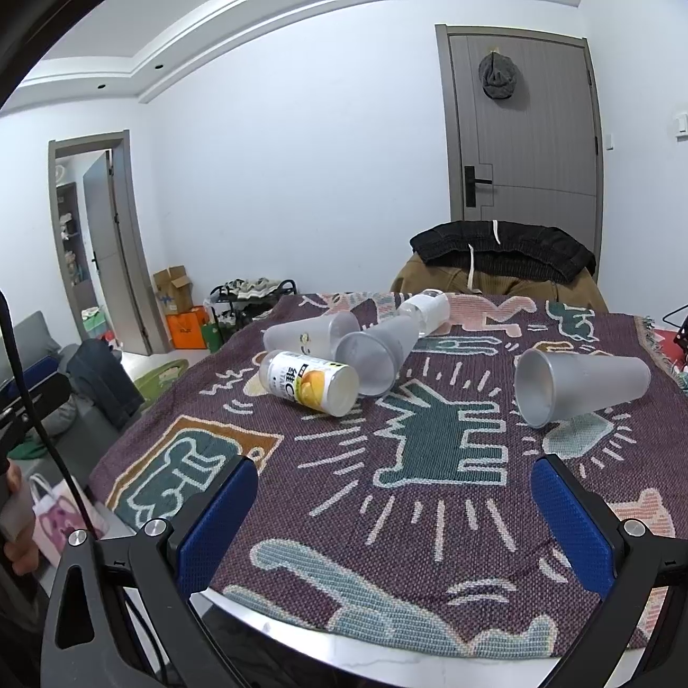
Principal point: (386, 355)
Where is the bottle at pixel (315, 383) located with respect to the camera? Answer as x, y, z in centimetres, with axes x right, y down, z forward. (-8.7, 2.2, 36.1)
